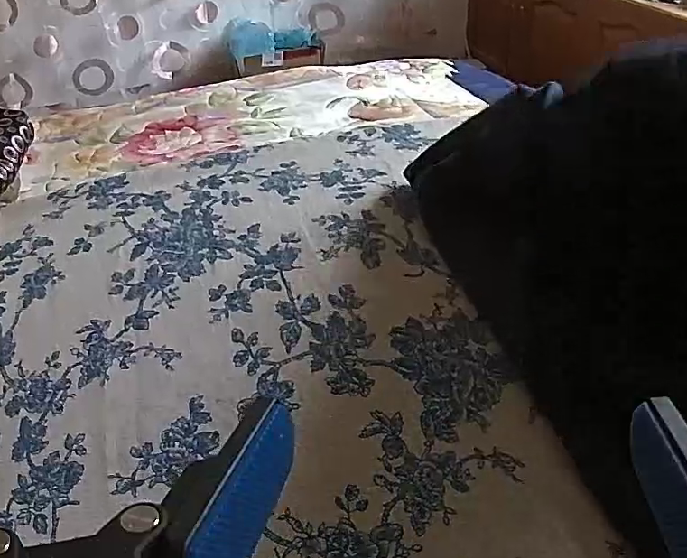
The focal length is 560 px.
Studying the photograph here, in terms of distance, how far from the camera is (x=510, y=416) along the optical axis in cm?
19.7

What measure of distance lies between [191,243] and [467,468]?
0.193 meters

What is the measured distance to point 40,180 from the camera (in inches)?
37.87

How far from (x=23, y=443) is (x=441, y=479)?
0.165 metres

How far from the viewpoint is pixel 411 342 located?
9.13 inches

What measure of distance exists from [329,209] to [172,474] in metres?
0.183

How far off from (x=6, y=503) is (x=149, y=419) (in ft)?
0.229

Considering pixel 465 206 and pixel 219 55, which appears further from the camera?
pixel 219 55

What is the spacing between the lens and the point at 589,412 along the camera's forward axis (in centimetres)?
18.3

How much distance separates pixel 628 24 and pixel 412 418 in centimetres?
160.4

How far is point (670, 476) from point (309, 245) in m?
0.233

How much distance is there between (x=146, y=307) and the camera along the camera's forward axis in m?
0.259

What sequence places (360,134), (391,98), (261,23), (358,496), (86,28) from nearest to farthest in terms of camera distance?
(358,496) < (360,134) < (391,98) < (86,28) < (261,23)

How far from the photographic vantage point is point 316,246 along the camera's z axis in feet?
0.958

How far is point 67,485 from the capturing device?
179 mm

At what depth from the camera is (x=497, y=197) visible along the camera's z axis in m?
0.258

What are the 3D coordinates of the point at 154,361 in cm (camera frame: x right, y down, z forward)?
(-8.2, 3.5, 23.0)

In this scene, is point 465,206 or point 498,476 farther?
point 465,206

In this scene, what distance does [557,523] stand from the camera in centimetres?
15.9

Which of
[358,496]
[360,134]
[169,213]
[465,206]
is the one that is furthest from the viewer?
[360,134]

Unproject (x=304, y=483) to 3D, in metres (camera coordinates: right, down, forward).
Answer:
(-0.015, 0.068, 0.181)

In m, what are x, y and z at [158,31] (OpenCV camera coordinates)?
(-0.691, -0.853, 1.774)

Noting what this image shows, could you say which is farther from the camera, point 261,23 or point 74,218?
point 261,23
